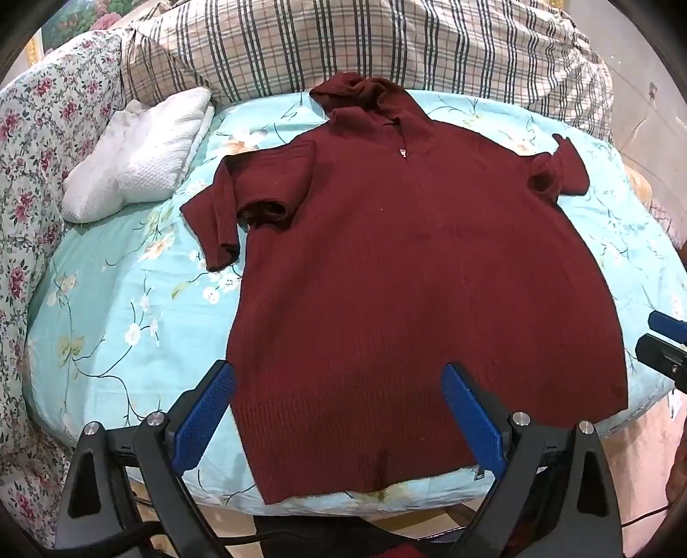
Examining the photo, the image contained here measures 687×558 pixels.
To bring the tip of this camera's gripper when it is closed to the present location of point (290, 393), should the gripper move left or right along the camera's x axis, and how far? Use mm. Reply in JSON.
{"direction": "left", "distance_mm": 37}

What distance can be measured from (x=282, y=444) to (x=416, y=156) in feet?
1.432

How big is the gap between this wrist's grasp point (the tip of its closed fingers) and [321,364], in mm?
85

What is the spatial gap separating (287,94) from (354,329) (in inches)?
21.83

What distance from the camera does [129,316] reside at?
0.247 metres

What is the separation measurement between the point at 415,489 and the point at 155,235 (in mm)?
437

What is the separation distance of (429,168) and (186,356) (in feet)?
1.360

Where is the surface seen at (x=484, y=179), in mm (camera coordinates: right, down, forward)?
(234, -173, 352)

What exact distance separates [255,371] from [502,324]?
229mm

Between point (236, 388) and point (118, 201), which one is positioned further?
point (118, 201)

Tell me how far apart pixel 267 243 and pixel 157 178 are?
0.877ft

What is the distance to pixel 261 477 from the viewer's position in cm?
15.9

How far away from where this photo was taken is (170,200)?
355 mm

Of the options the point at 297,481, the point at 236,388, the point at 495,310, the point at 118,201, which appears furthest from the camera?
the point at 118,201

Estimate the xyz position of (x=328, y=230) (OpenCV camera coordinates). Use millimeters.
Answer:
(-11, -65, 294)

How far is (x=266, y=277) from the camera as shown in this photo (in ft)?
0.849

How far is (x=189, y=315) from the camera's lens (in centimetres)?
24.9

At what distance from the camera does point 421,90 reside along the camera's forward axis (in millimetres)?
462

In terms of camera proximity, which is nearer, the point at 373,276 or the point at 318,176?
the point at 373,276

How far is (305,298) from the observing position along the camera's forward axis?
24.7 centimetres

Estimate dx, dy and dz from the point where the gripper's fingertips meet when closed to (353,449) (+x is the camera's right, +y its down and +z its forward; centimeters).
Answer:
(1.2, 8.4, 3.9)

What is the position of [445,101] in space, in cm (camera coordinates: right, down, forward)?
(24.3, -42.2, 45.6)

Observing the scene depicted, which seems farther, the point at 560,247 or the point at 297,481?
the point at 560,247

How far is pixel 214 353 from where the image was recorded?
0.225m

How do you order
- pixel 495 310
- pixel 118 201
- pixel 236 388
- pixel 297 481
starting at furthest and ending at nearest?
pixel 118 201 → pixel 495 310 → pixel 236 388 → pixel 297 481

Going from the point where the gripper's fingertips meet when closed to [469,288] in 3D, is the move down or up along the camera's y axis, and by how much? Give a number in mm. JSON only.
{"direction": "up", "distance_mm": 34}

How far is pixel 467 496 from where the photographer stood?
148 millimetres
